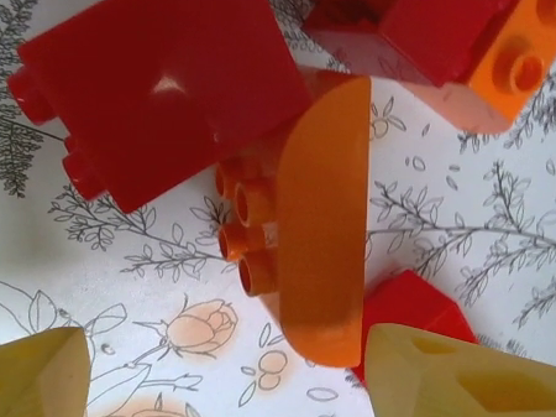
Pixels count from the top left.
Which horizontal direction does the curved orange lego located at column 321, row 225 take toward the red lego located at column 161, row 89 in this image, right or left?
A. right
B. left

B. left

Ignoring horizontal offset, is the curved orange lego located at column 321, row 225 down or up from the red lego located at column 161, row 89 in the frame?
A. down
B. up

A. down

